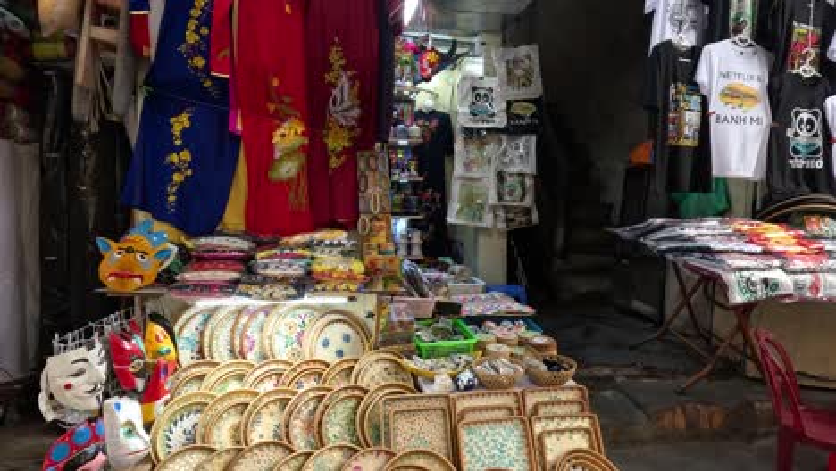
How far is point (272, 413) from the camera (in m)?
2.078
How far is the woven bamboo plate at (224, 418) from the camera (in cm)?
207.6
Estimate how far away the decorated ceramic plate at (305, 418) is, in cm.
207.8
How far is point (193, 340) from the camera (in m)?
2.441
